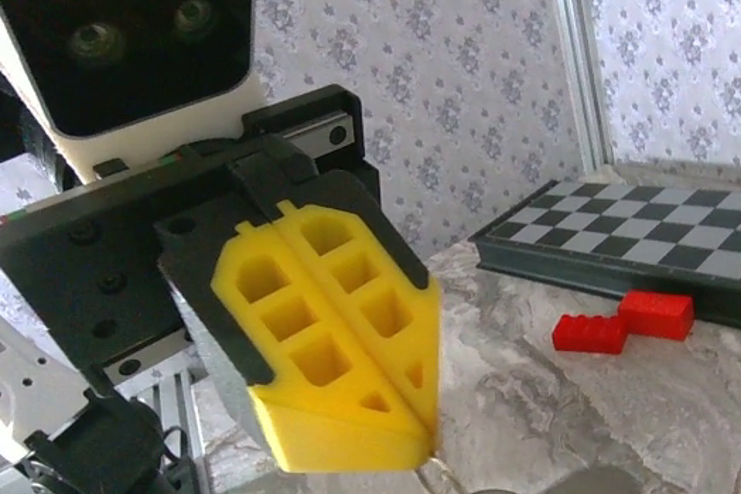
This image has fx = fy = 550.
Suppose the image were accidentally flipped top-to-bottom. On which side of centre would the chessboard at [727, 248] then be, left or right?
right
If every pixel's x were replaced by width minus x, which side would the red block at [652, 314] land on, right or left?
left
